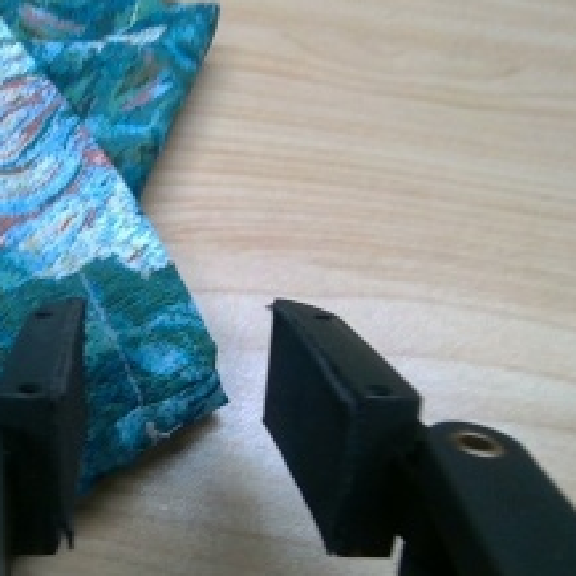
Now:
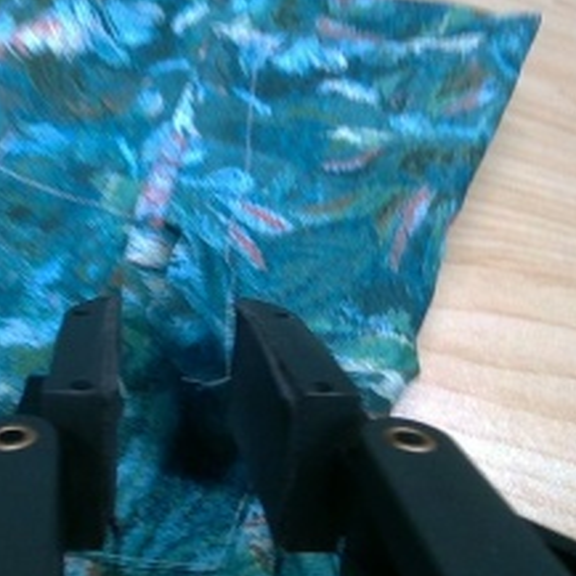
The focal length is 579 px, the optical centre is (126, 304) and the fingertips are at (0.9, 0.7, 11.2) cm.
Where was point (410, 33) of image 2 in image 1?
[105, 20]
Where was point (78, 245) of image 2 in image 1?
out of view
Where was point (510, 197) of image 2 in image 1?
[216, 160]
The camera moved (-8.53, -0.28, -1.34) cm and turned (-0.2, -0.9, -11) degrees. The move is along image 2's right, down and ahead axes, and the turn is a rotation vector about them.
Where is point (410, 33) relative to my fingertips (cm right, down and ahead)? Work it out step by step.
In image 1: (105, 20)
Lens distortion: small
With the camera's turn undone = (105, 20) rotated by (0.2, 0.9, 11) degrees = (169, 20)
Parallax in x = 169 − 410 = -241 px
Pixels from centre = 169 − 126 = 43 px
Depth = (focal length × move right − pixels from centre × move ahead) / parallax = (579 × (-8.53) − 43 × (-1.34)) / (-241) = (-4938.87 − (-57.62)) / (-241) = -4881.25 / (-241) = 20.3 cm
Right of the camera ≈ 10.0 cm
Down from the camera ≈ -9.6 cm
From the fingertips = (right, down, depth) − fingertips = (10.0, -9.6, 20.3) − (0.9, 0.7, 11.2) = (9.1, -10.3, 9.1) cm
Would closing now pinch that exact spot? no
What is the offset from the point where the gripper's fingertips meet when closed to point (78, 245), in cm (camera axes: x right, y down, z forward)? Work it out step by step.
In image 1: out of view, so can't triangulate
Estimated depth ≈ 15.6 cm
Right of the camera = (x − centre x) × depth / focal length = (78 − 126) × 15.6 / 579 = -1.3 cm
Down from the camera = (y − centre y) × depth / focal length = (245 − 304) × 15.6 / 579 = -1.6 cm
From the fingertips = (right, down, depth) − fingertips = (-1.3, -1.6, 15.6) − (0.9, 0.7, 11.2) = (-2.2, -2.3, 4.4) cm
Would closing now pinch that exact spot? no
